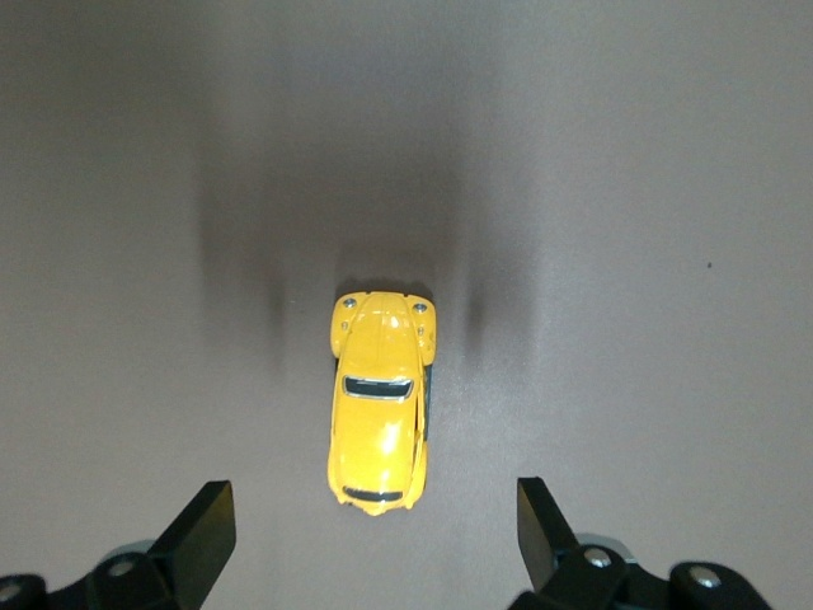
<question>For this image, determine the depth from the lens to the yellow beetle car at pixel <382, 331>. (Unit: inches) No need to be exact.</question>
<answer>8 in</answer>
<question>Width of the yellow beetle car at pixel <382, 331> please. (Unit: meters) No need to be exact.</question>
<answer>0.04 m</answer>
